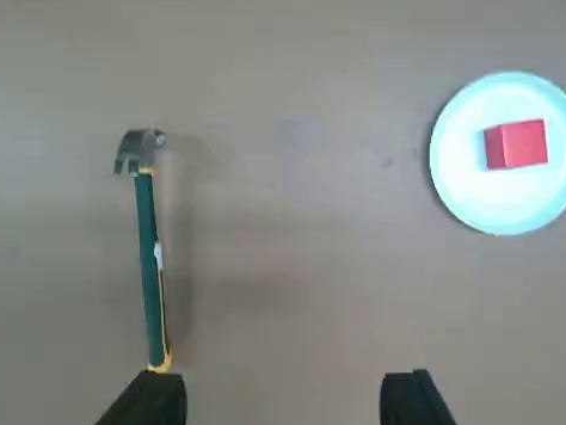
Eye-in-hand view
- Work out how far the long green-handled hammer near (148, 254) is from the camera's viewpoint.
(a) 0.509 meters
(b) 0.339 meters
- (a) 0.509 meters
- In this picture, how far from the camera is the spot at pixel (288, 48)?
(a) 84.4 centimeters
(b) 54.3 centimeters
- (b) 54.3 centimeters
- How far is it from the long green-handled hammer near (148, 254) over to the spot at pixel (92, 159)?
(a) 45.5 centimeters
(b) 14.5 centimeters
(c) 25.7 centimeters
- (b) 14.5 centimeters
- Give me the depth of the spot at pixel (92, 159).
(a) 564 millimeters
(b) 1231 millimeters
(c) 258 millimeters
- (a) 564 millimeters
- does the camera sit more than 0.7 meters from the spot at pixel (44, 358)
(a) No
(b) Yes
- (a) No
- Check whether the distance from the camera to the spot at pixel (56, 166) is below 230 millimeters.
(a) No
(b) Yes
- (a) No
